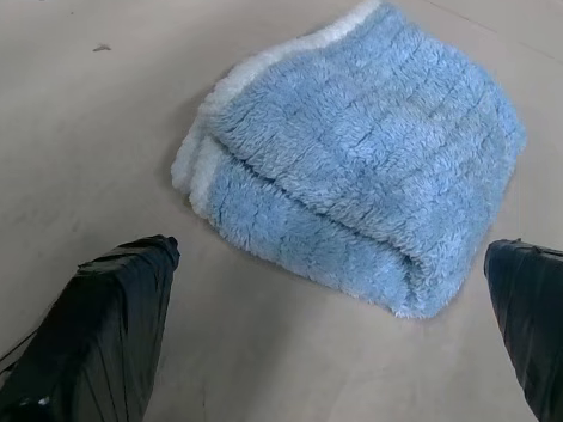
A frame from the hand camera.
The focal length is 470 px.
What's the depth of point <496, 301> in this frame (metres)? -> Approx. 0.100 metres.
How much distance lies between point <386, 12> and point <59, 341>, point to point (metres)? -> Approx. 0.215 metres.
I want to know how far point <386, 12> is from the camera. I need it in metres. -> Approx. 0.226 metres.
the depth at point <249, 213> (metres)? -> Approx. 0.164 metres.
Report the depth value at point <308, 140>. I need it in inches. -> Approx. 6.3 inches.
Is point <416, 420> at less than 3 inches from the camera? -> No.
